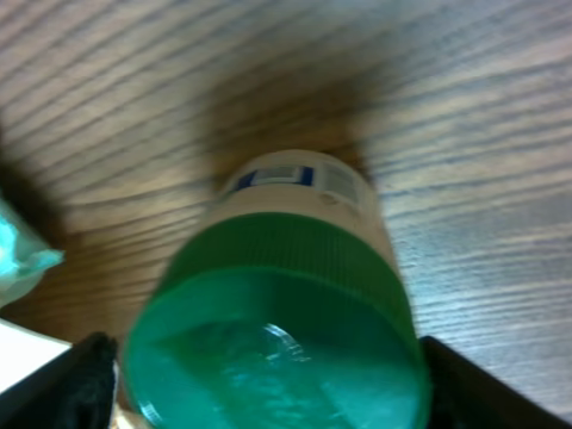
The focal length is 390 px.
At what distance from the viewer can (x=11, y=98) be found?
14.9 centimetres

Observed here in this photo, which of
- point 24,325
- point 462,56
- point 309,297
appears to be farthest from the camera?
point 24,325

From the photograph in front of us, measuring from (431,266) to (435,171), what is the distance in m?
0.041

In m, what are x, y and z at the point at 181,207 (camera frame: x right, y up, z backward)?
(-0.044, 0.003, -0.162)

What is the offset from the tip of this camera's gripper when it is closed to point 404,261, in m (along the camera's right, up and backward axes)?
(0.053, 0.015, -0.067)

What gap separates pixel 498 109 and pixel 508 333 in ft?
0.324

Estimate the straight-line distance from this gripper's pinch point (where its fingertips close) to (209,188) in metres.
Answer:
0.082

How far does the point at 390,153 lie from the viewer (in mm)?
144

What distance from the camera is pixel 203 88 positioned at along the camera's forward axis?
5.55 inches

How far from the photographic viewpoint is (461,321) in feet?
0.562

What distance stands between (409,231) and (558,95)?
0.068 m

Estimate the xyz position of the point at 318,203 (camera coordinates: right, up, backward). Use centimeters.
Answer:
(0.8, 0.3, -9.6)

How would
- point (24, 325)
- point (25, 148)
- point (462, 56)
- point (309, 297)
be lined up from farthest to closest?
point (24, 325) → point (25, 148) → point (462, 56) → point (309, 297)

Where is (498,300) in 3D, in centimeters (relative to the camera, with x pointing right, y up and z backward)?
(9.0, -3.6, -16.6)

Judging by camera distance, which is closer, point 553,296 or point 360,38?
point 360,38

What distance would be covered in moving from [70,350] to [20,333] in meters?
0.047

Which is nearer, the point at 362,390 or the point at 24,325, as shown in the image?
the point at 362,390

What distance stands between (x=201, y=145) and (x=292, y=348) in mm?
101

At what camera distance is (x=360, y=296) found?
0.070 metres

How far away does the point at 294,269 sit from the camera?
0.227ft

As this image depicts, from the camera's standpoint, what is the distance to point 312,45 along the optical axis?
13.2cm

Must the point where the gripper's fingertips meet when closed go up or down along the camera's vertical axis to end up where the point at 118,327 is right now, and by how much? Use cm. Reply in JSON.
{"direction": "down", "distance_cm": 2.3}

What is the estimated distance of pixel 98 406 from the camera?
0.275 feet

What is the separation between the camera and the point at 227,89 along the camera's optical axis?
0.140 metres

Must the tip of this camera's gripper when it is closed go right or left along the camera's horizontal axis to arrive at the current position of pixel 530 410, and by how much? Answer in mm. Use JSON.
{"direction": "right", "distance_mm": 42}

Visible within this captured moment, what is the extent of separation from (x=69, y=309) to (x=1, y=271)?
0.200ft

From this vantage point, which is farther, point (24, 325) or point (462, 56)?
point (24, 325)
